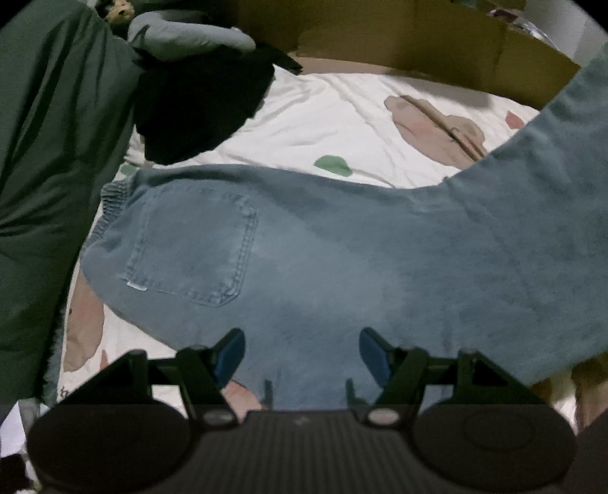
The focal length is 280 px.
Input: Range to the spot at (x=365, y=474) (m)? Round it. Return JSON.
Output: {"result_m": 0.04}
Input: camera to the spot at (x=297, y=360) distance pls
I need it in m. Round it. Return JSON.
Output: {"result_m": 0.29}
Input: Please determine how far apart the spot at (x=510, y=279) and the spot at (x=297, y=360) are. I need it in m. Round it. Return JSON.
Output: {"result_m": 0.29}
Input: Tell me if the spot at (x=510, y=279) is nearer to the camera than 0.5 m. Return JSON.
Output: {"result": true}
